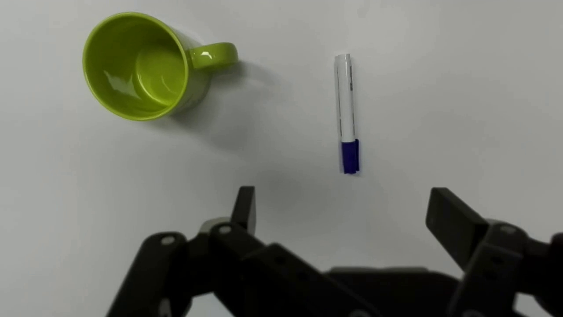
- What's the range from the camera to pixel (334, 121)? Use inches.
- Approx. 14.4 inches.
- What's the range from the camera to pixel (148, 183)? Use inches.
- Approx. 14.9 inches.
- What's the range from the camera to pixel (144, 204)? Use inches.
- Approx. 15.1 inches.
